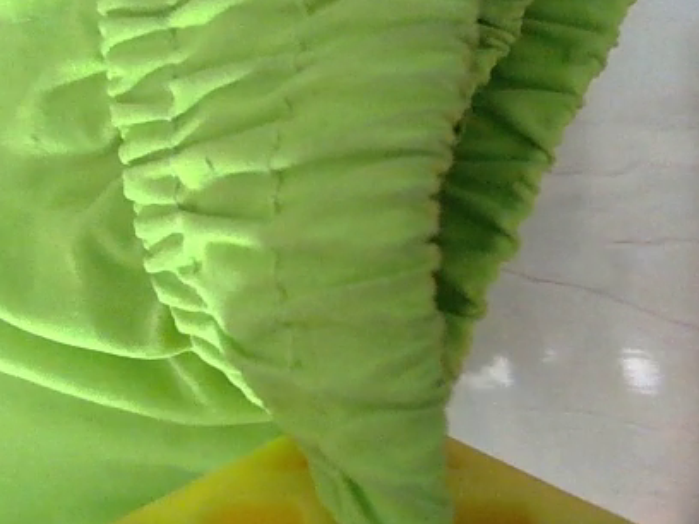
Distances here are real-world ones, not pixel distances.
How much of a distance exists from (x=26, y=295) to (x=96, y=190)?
27 mm

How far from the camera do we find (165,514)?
0.070m

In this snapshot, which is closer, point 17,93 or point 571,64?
point 571,64

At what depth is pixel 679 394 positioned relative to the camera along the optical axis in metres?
0.153

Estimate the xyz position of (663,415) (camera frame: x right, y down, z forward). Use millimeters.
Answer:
(72, 35, 156)

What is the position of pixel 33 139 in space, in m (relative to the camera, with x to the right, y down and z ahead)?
(-0.067, -0.026, 0.141)

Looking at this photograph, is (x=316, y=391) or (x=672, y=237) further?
(x=672, y=237)

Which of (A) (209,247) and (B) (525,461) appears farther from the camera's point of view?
(B) (525,461)

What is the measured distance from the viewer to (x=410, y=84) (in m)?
0.066

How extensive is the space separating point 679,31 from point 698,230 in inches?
1.61

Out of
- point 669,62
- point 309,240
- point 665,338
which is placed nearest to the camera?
point 309,240

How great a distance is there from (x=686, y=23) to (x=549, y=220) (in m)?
0.046

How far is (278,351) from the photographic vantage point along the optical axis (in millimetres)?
70

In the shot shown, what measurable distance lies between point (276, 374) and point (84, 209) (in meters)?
0.090

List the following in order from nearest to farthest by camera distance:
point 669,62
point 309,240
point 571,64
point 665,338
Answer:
point 309,240
point 571,64
point 669,62
point 665,338

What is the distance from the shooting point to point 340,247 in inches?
2.67

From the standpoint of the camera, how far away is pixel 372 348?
6.8 cm

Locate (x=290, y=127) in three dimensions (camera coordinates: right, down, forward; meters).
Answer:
(-0.006, -0.014, 0.069)

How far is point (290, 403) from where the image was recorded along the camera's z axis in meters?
0.070

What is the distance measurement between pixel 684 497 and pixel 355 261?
136mm

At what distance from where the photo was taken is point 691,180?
134 millimetres

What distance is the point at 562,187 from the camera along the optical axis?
0.139 m
